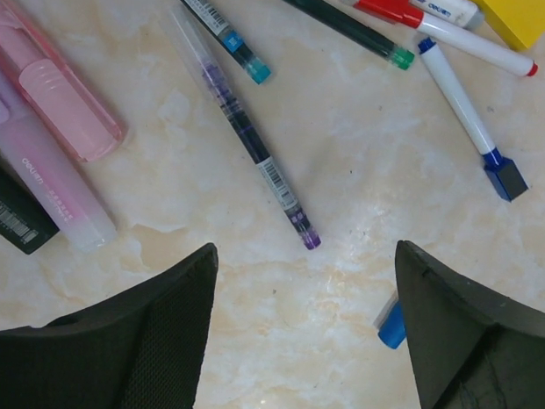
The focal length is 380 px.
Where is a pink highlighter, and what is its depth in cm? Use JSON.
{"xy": [82, 124], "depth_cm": 18.1}
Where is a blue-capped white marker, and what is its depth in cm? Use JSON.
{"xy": [500, 168], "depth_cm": 21.2}
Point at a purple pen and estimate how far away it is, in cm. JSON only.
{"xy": [200, 62], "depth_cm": 18.5}
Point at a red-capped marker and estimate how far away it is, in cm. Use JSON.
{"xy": [397, 12], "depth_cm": 18.3}
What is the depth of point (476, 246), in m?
0.237
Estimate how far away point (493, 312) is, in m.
0.082
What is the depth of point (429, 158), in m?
0.218
